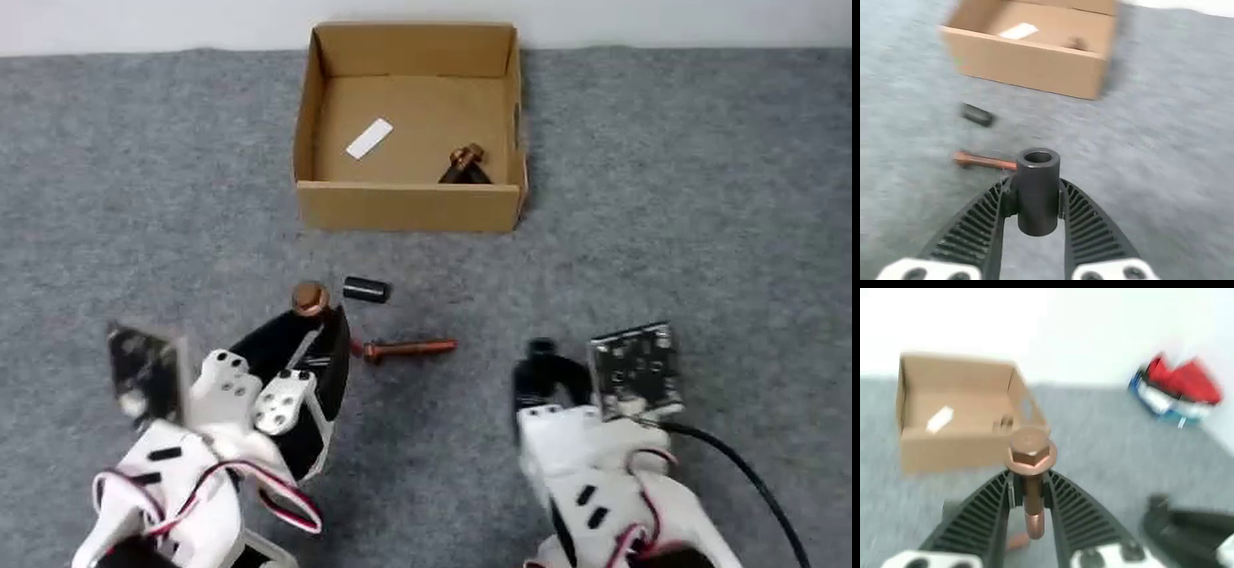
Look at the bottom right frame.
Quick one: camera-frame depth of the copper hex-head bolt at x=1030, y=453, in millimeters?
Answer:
93
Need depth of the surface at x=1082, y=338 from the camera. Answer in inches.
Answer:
23.2
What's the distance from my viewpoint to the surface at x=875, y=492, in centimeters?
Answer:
30.4
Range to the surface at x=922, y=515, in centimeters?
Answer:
30.0
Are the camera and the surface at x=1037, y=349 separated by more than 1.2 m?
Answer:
no
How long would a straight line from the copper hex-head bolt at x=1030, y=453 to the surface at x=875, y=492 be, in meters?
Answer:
0.292
